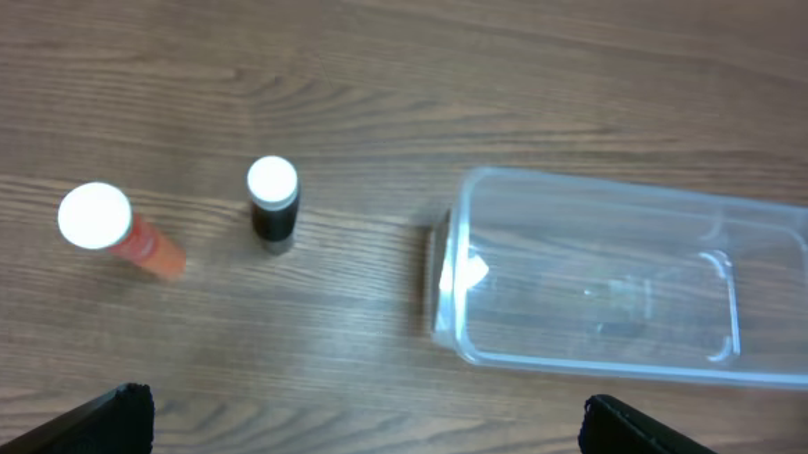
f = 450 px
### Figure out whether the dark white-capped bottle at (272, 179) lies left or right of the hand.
The answer is left.

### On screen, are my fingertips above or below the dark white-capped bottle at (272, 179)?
In the photo, the fingertips are below the dark white-capped bottle at (272, 179).

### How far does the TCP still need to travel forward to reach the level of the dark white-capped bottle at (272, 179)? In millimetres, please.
Roughly 187 millimetres.

